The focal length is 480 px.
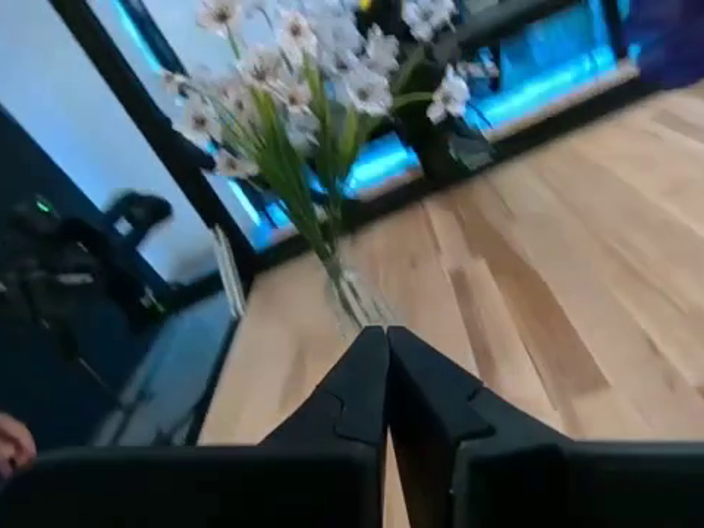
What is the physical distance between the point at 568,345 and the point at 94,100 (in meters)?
3.584

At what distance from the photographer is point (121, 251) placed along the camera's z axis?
2.770 ft

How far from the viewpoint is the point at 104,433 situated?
2.317 meters

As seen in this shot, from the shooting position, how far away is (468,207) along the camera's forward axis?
66.9cm

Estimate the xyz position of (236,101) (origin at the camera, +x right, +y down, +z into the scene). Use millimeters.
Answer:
(-88, -124, 363)

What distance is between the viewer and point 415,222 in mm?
707

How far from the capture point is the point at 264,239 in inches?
33.13

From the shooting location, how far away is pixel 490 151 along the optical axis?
0.733 m

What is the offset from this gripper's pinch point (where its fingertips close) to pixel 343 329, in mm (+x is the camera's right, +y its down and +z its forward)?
(-18, 55, 433)

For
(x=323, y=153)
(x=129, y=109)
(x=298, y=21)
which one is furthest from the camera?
(x=129, y=109)

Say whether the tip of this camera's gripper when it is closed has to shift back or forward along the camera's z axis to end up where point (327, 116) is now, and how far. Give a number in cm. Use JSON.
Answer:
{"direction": "forward", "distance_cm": 29.1}

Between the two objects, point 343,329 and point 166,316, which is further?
point 166,316

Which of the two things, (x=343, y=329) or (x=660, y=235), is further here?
(x=343, y=329)

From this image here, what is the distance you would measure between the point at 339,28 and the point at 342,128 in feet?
0.291

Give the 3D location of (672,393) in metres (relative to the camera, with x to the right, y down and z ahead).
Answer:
(0.215, 0.087, 0.319)

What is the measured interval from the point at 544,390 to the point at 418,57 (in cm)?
34.6

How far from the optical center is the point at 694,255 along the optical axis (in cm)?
40.6

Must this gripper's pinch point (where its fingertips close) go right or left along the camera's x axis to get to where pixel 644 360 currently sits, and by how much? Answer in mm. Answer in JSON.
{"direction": "right", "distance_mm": 205}

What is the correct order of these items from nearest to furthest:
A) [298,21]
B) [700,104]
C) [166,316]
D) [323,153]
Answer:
1. [298,21]
2. [323,153]
3. [700,104]
4. [166,316]

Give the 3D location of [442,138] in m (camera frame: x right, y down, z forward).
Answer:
(0.135, -0.189, 0.719)

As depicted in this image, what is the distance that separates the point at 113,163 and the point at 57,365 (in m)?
1.605

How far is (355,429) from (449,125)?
75.3 centimetres

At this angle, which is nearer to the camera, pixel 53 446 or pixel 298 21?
pixel 298 21

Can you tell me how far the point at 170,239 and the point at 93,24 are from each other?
331.1 cm

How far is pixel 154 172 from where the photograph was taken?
347.6 cm

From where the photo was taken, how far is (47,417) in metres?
2.087

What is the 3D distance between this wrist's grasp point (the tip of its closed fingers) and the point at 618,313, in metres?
0.356
